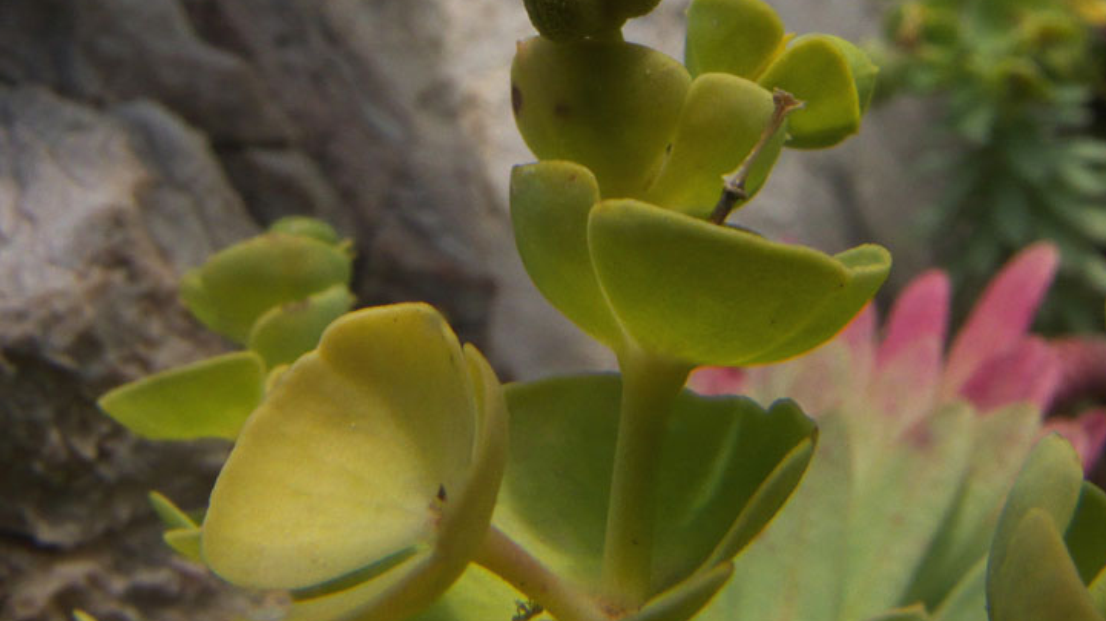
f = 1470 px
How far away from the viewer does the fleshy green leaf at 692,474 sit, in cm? 6.5 cm
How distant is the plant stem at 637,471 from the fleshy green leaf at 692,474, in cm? 0.7 cm
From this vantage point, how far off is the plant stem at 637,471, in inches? 2.3 in
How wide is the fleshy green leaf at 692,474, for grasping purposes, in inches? 0.5 in
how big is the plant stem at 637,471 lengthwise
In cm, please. 1.0 cm
